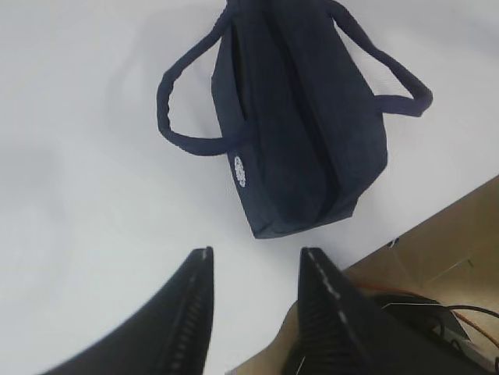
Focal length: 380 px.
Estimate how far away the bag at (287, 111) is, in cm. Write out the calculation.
Actual span ≈ 19.3 cm
Endpoints: (208, 34), (366, 187)
Span in pixels = √((366 − 208)² + (187 − 34)²) = 220 px
Depth = focal length × actual span ÷ span in pixels = 380 × 19.3 ÷ 220 = 33.3 cm
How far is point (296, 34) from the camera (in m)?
0.32
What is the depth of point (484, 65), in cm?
53.8
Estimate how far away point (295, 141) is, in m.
0.30
